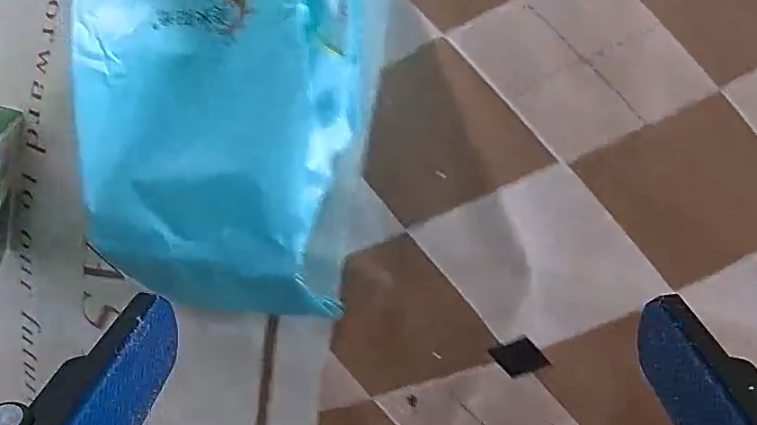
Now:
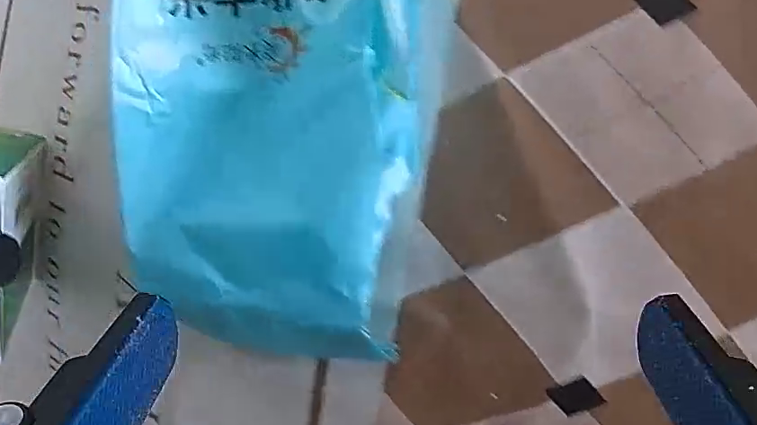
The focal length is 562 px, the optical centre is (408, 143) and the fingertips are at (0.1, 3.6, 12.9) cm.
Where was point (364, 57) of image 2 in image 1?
[298, 13]
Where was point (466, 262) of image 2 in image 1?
[407, 220]
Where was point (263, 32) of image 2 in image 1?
out of view
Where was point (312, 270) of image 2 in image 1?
[251, 220]
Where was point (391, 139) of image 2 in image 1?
[328, 95]
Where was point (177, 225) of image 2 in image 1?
[129, 180]
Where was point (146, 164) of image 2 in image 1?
[104, 125]
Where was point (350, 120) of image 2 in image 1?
[287, 75]
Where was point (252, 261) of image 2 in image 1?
[197, 214]
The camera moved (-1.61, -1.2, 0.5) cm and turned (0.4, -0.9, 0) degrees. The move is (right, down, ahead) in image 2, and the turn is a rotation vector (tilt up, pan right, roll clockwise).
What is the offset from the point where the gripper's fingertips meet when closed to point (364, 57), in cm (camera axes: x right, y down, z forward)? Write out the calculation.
Same point in image 1: (298, 13)
Lens distortion: small
Corrected for the turn = (298, 13) rotated by (-0.4, 0.9, 0) degrees = (307, 18)
Disparity in x = 307 - 364 = -57 px
Pixels from centre = 307 - 408 = -101 px
Depth = (focal length · move right - pixels from centre · move ahead) / disparity = (562 · (-1.61) - (-101) · 0.5) / (-57) = (-904.82 - (-50.5)) / (-57) = -854.32 / (-57) = 15.0 cm
Right of the camera = (x - centre x) · depth / focal length = (364 - 408) · 15.0 / 562 = -1.2 cm
Down from the camera = (y - centre y) · depth / focal length = (57 - 143) · 15.0 / 562 = -2.3 cm
Offset = (right, down, depth) - fingertips = (-1.2, -2.3, 15.0) - (0.1, 3.6, 12.9) = (-1.3, -5.9, 2.1) cm
Between the fingers? no
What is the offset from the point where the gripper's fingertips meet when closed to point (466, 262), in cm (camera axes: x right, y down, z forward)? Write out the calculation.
Same point in image 1: (407, 220)
Lens distortion: small
Corrected for the turn = (407, 220) rotated by (-0.4, 0.9, 0) degrees = (416, 224)
Disparity in x = 416 - 466 = -50 px
Pixels from centre = 416 - 408 = 8 px
Depth = (focal length · move right - pixels from centre · move ahead) / disparity = (562 · (-1.61) - 8 · 0.5) / (-50) = (-904.82 - 4) / (-50) = -908.82 / (-50) = 18.2 cm
Right of the camera = (x - centre x) · depth / focal length = (466 - 408) · 18.2 / 562 = 1.9 cm
Down from the camera = (y - centre y) · depth / focal length = (262 - 143) · 18.2 / 562 = 3.9 cm
Offset = (right, down, depth) - fingertips = (1.9, 3.9, 18.2) - (0.1, 3.6, 12.9) = (1.8, 0.3, 5.3) cm
Between the fingers? no
